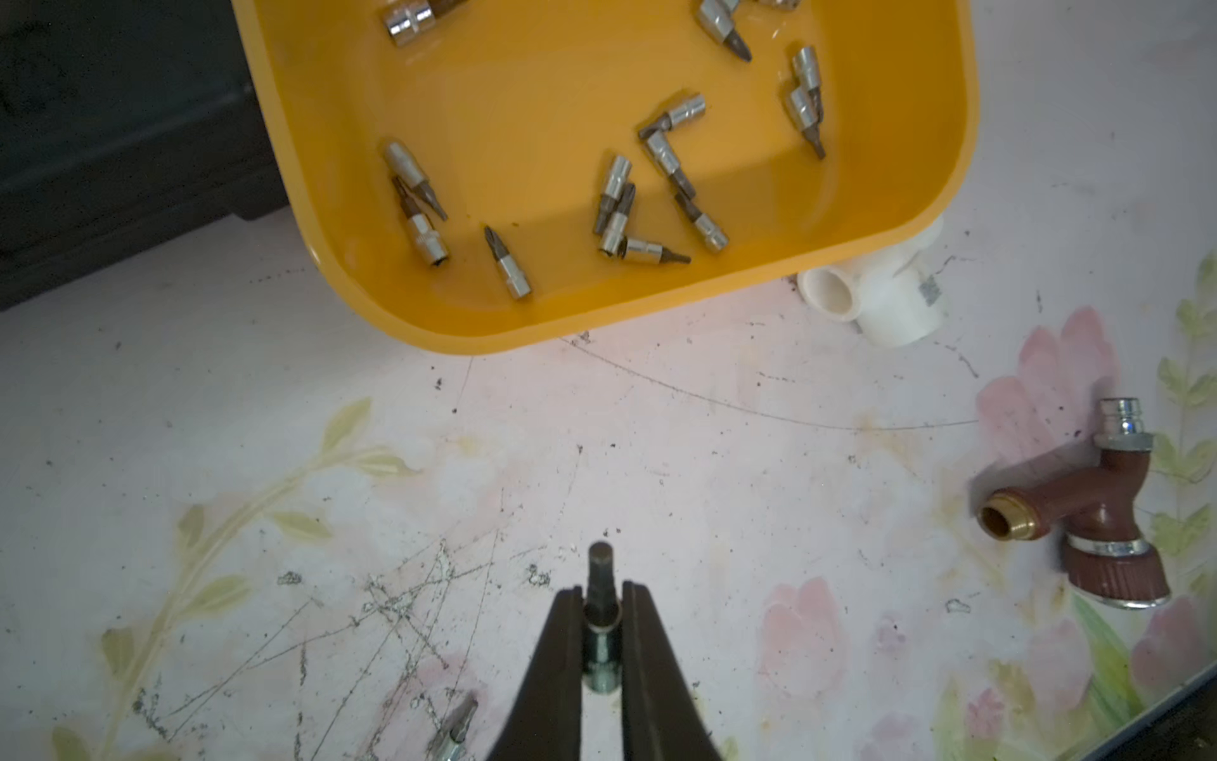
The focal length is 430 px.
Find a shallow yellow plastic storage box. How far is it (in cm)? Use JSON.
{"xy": [526, 88], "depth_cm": 19.3}
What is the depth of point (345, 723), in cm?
19.9
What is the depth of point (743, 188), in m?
0.213
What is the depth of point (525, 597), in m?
0.210
